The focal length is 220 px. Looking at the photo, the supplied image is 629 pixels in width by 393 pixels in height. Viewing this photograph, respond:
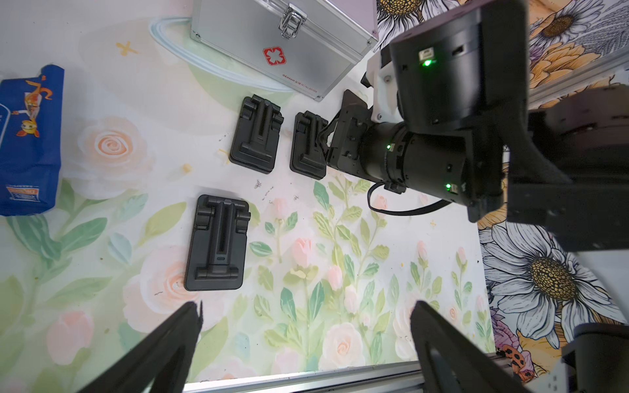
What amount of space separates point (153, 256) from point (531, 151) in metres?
0.352

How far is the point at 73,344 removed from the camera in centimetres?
21.4

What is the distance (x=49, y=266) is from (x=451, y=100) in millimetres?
375

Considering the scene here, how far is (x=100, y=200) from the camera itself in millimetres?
249

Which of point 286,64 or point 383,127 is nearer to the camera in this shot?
point 383,127

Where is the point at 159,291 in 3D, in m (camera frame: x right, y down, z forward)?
(-0.174, 0.112, 0.258)

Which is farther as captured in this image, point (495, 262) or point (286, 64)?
point (495, 262)

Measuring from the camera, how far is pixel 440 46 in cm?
12.4

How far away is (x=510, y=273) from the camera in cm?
67.8

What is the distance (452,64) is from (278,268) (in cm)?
30.7

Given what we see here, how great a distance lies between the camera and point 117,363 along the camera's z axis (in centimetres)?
6.3

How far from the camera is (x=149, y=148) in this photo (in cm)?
28.7

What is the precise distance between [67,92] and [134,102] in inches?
2.42

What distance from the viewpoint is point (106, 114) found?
0.272 meters

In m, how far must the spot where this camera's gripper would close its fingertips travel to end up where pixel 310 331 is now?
0.291

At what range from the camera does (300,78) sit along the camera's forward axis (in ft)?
1.354

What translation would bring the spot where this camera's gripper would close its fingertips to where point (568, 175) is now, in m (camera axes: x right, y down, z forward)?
(0.137, -0.058, 0.021)

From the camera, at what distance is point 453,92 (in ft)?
0.441

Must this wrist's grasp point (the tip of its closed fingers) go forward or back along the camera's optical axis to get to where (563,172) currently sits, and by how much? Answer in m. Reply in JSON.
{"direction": "forward", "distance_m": 0.022}

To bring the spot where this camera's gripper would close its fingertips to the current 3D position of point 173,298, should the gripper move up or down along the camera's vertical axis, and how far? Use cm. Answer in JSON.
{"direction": "down", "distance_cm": 7.1}

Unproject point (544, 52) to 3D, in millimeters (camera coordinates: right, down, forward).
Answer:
(655, -355, 608)

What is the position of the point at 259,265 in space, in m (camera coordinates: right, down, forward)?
(-0.072, 0.104, 0.326)

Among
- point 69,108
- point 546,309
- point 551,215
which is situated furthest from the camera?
point 546,309

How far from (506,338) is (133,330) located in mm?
925

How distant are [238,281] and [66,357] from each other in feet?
0.538

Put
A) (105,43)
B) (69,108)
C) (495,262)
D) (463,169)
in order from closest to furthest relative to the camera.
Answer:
(463,169), (69,108), (105,43), (495,262)
